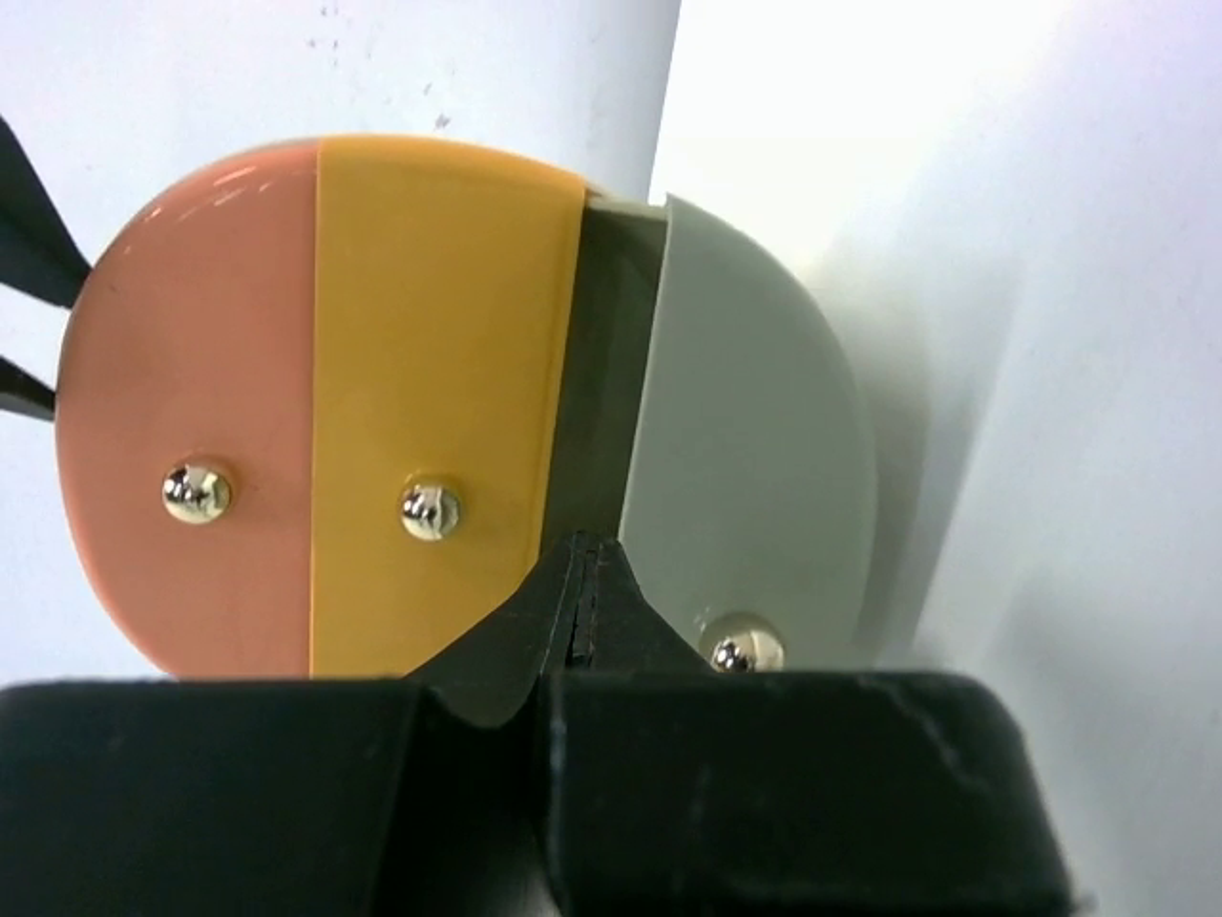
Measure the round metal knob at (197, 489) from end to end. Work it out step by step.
Physical span: about 2.0 cm
Endpoints: (197, 465), (197, 524)
Span in the image = 524 - 465 = 59 px
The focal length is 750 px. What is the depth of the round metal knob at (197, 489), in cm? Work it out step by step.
Distance = focal length * physical span / span in the image = 750 * 2.0 / 59 = 25.4 cm
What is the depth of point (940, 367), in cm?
21.3
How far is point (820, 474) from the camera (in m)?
0.195
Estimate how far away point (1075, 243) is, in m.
0.170
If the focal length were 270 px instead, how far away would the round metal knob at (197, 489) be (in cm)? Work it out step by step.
Distance = focal length * physical span / span in the image = 270 * 2.0 / 59 = 9.2 cm
